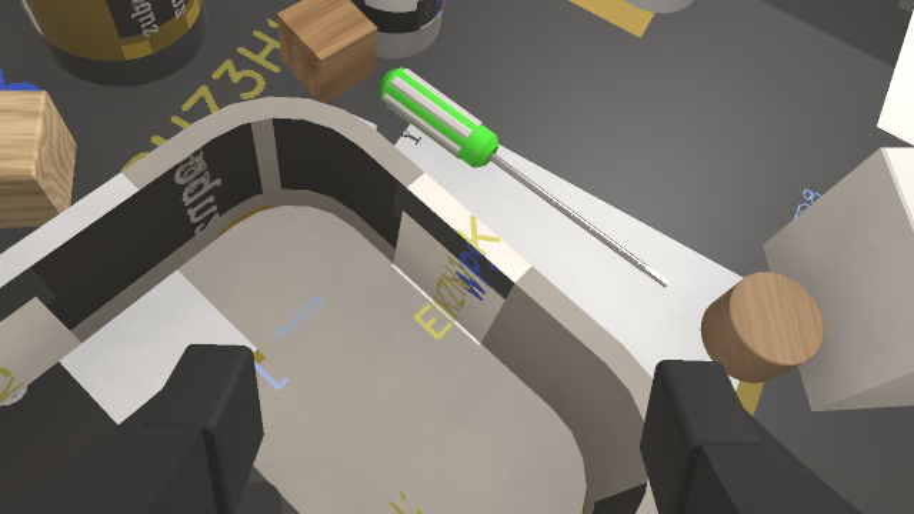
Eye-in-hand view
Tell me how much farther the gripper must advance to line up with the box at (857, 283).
Depth-wise, along the approach, the box at (857, 283) lies in front of the fingers by 11.5 centimeters.

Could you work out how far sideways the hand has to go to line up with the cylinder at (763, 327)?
Taken left-right from the claw, the cylinder at (763, 327) is located 10.4 centimeters to the right.

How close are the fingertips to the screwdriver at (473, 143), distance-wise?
The distance separating the screwdriver at (473, 143) from the fingertips is 16.9 centimeters.

